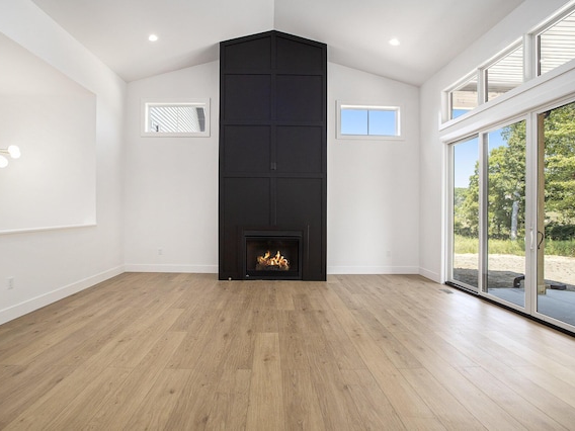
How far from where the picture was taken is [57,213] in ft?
15.3

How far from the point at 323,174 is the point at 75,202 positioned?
3739mm

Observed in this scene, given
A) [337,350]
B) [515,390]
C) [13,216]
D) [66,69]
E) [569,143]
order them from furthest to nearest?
[13,216] > [66,69] > [569,143] > [337,350] > [515,390]

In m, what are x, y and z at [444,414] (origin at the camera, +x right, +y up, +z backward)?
(0.83, -1.04, -1.73)

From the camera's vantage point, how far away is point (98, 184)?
4.80 m

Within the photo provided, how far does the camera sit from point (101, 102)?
4813 mm

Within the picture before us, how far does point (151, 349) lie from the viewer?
8.09ft

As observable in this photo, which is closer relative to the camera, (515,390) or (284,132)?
(515,390)

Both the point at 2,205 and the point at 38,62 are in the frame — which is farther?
the point at 2,205

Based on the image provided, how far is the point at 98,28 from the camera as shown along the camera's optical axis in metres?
4.05

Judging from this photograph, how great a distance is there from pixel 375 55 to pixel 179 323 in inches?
185

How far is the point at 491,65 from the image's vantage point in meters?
4.09

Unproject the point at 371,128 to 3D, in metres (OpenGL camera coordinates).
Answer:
(1.47, 1.53, -5.78)

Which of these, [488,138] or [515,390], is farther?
[488,138]

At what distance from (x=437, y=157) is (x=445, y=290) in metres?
2.06

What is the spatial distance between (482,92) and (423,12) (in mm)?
1263

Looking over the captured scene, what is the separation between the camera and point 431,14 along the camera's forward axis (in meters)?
3.88

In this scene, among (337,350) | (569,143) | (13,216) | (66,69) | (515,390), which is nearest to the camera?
(515,390)

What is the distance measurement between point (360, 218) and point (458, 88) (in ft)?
7.94

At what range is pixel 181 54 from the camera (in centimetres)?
508

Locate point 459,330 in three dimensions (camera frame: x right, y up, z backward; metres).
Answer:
(1.57, -1.05, -3.02)

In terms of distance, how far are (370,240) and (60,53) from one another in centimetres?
516

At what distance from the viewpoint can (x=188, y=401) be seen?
70.5 inches
